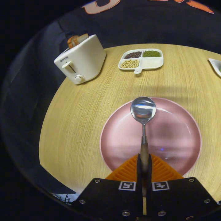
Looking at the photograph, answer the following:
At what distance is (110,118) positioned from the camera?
22.3cm

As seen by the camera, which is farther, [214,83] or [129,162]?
[214,83]

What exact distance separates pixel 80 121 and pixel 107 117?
9.3cm

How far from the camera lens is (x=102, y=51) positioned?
0.394 m

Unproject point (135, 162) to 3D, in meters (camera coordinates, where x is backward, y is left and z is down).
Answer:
(-0.110, -0.027, 0.076)

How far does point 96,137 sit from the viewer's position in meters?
0.256

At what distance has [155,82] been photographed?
0.851ft

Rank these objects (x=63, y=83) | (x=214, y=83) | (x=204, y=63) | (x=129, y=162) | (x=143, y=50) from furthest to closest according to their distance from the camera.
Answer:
1. (x=63, y=83)
2. (x=143, y=50)
3. (x=204, y=63)
4. (x=214, y=83)
5. (x=129, y=162)

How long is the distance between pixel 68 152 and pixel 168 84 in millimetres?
383

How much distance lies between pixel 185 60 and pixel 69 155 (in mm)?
558

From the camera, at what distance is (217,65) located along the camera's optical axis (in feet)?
0.585

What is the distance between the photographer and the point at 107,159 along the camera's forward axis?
0.196 m

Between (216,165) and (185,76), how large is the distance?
0.304m

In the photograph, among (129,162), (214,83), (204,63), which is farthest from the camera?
(204,63)

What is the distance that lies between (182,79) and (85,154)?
373mm

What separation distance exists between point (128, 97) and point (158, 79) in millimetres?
108

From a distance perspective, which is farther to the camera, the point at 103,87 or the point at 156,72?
the point at 103,87

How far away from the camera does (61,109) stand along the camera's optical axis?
378 millimetres

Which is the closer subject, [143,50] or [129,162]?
[129,162]

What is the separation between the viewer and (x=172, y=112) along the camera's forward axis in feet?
0.620

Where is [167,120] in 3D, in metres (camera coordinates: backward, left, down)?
(-0.190, -0.121, 0.025)

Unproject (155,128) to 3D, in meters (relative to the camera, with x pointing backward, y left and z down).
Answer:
(-0.196, -0.095, 0.045)

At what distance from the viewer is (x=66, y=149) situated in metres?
0.284
